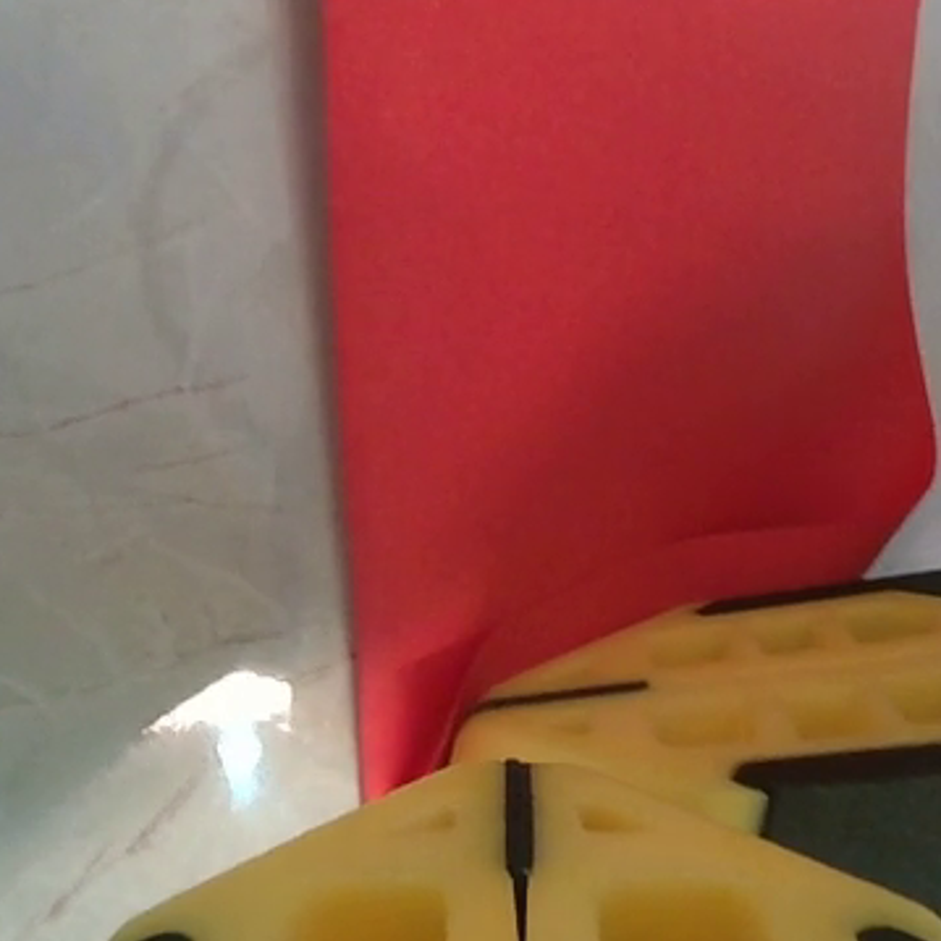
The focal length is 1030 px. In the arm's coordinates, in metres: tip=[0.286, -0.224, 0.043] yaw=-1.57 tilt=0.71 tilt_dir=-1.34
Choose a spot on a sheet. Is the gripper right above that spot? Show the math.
Sheet: at (606, 192)
Going straight down, the gripper lands at: (369, 705)
Offset right in the image ≈ 0.033 m
Offset up in the image ≈ 0.052 m
Image right, in the arm's axes = (cos(yaw), sin(yaw)) = (cos(-1.57), sin(-1.57)) = (0.001, -1.000)
Image up, in the arm's axes = (-sin(yaw), cos(yaw)) = (1.000, 0.001)
Move = offset right × image right + offset up × image up = 0.033 × (0.001, -1.000) + 0.052 × (1.000, 0.001) = (0.052, -0.033) m
New position = tip + move = (0.286, -0.224) + (0.052, -0.033) = (0.338, -0.257) m
Distance to move = √(0.052² + (-0.033)²) = 0.062 m
Lined up (within 0.02 m)? 0.062 ≥ 0.02, so no
